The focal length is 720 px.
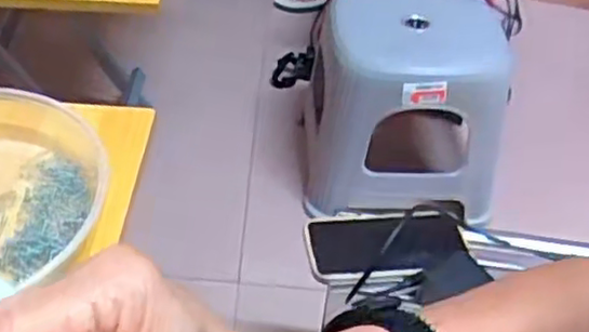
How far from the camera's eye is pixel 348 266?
728mm

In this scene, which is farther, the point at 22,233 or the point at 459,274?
the point at 459,274

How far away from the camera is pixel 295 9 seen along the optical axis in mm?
1696

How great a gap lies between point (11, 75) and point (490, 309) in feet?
2.986

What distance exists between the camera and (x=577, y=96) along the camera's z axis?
1.767 m

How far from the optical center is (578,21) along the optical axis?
1.687 metres

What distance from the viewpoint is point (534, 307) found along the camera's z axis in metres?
0.323

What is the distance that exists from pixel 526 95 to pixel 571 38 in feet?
0.505

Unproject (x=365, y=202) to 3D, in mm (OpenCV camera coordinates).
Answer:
(114, 61, 1203)

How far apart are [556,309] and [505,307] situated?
0.074 ft

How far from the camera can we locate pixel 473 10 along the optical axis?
1.216m

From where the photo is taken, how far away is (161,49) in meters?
1.338

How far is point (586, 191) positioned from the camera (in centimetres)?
185.3

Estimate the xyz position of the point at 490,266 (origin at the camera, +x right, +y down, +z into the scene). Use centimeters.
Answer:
(20.3, 10.6, 78.5)

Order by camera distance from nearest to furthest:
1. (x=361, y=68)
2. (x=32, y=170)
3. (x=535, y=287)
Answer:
1. (x=535, y=287)
2. (x=32, y=170)
3. (x=361, y=68)

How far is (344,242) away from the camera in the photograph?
2.431ft

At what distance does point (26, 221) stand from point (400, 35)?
71.9cm

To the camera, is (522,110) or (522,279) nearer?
(522,279)

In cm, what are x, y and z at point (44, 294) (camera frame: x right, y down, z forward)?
(-7.0, 3.6, 19.6)

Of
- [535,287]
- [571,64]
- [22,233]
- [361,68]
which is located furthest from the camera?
[571,64]

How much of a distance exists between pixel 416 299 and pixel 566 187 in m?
1.235

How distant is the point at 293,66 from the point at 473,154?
46.0 centimetres

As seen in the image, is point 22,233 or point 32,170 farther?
point 32,170
